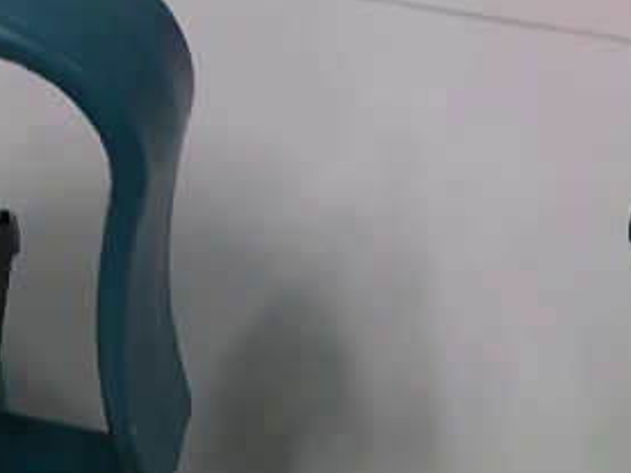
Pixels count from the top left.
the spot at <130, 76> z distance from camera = 7.9 cm
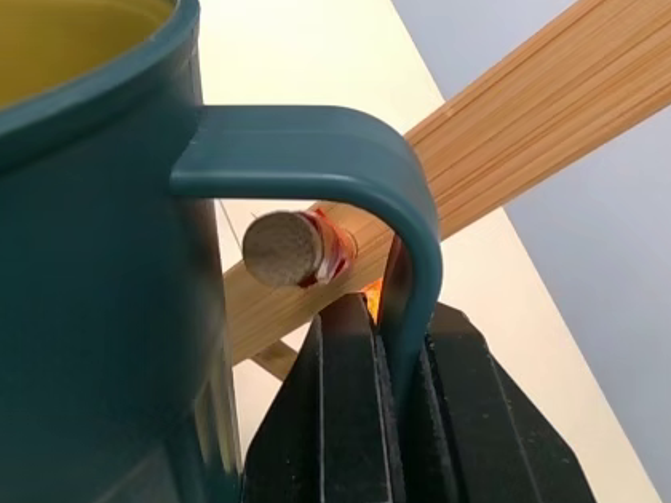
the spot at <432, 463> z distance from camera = 6.7 cm
